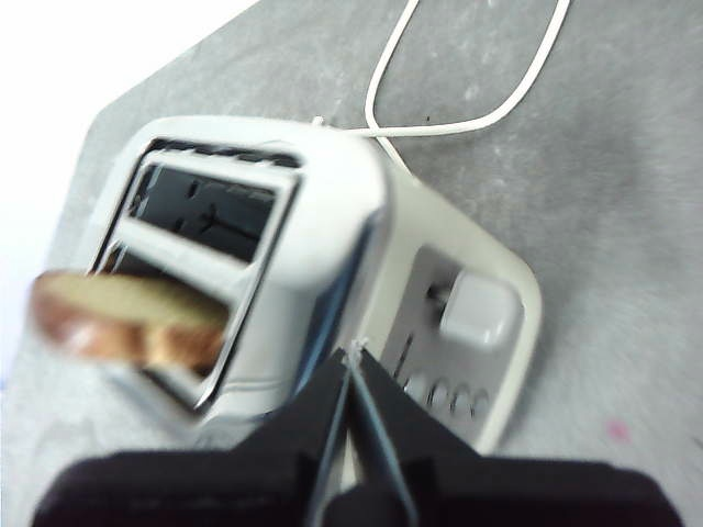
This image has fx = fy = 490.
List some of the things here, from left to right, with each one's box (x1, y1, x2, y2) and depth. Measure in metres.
bread slice: [31, 271, 228, 369], 0.199 m
white toaster: [76, 116, 542, 452], 0.178 m

